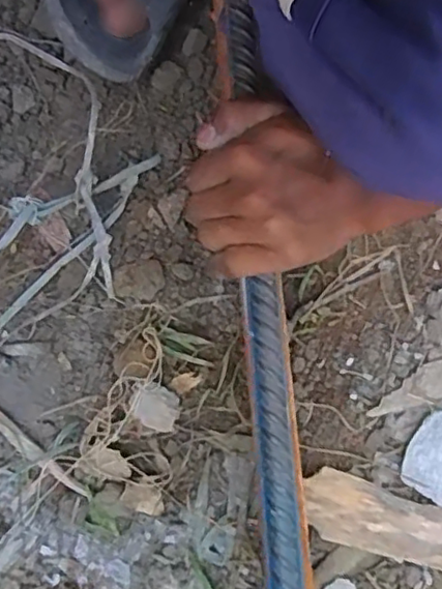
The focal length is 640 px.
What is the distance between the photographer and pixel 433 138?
0.227 meters

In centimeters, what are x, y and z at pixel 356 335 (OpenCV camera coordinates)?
(10.5, 3.1, 50.0)

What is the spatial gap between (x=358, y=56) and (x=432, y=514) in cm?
34.3

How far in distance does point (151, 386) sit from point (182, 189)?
0.162 meters

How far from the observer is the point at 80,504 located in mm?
470

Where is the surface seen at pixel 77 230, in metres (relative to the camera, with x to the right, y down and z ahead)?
(-0.117, -0.053, 0.516)

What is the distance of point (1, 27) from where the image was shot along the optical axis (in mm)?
532

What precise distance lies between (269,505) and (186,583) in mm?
125

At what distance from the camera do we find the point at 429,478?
1.499 feet

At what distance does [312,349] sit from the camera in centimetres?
49.7

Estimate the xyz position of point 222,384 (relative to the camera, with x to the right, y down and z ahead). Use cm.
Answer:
(0.1, 6.8, 49.3)

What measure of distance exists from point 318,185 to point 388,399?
0.189 metres

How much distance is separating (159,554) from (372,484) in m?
0.159

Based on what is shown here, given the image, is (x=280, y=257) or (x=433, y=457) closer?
(x=280, y=257)

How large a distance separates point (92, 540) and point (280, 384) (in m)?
0.199

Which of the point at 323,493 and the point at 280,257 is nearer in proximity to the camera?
the point at 280,257

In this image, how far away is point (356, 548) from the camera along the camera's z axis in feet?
1.514

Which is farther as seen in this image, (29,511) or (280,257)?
(29,511)

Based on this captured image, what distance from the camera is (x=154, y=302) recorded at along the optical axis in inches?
19.57

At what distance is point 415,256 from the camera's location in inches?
20.19

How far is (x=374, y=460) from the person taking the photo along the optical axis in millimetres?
475
